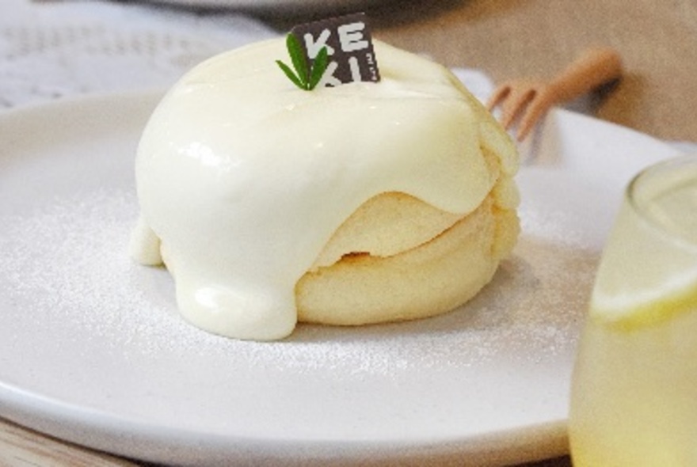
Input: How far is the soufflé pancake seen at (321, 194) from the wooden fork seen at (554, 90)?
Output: 20.4 cm
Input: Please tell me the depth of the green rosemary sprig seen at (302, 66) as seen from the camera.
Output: 52.3 cm
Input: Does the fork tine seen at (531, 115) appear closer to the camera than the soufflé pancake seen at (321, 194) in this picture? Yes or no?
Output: no
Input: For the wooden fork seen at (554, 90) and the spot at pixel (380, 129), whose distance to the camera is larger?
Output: the wooden fork seen at (554, 90)
